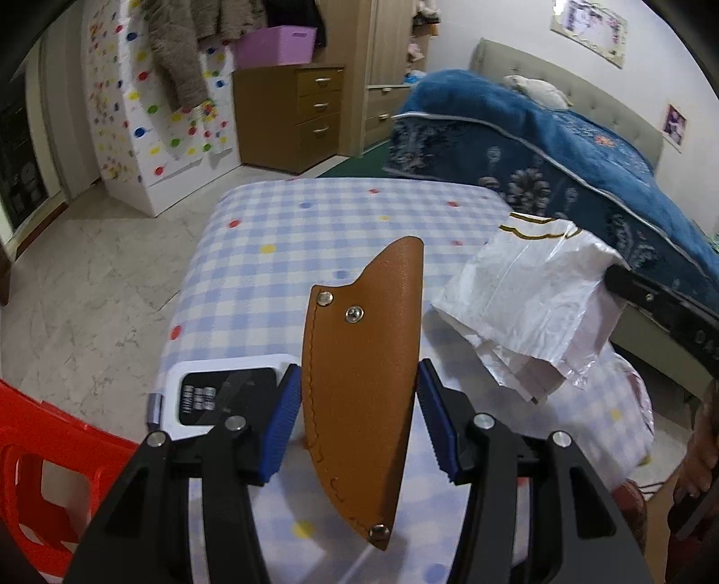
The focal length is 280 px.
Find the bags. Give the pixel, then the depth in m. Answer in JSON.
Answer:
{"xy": [530, 306], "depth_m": 0.151}

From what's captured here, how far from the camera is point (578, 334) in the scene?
0.126 meters

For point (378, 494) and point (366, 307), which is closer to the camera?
point (378, 494)

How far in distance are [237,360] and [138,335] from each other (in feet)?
2.532

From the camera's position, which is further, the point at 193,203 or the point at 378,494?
the point at 193,203

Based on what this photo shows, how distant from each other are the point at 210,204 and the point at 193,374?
1.232 metres

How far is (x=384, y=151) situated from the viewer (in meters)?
1.587

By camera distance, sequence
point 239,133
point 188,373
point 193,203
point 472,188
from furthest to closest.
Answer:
point 239,133
point 193,203
point 472,188
point 188,373

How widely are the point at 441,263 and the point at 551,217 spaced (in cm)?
41.2

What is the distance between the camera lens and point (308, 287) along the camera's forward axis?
23.5 centimetres

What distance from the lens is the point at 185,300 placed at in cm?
22.2

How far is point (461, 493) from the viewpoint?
0.133m

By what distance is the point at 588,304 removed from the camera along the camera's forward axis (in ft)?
0.421

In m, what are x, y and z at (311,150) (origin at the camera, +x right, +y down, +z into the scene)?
(-0.252, -0.805, 1.286)

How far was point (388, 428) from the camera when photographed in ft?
0.334

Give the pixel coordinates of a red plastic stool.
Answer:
(54,454)

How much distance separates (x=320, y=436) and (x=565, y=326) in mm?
148

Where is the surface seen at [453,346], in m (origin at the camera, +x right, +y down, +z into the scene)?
(0.073, 0.034, 0.206)

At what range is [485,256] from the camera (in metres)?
0.195
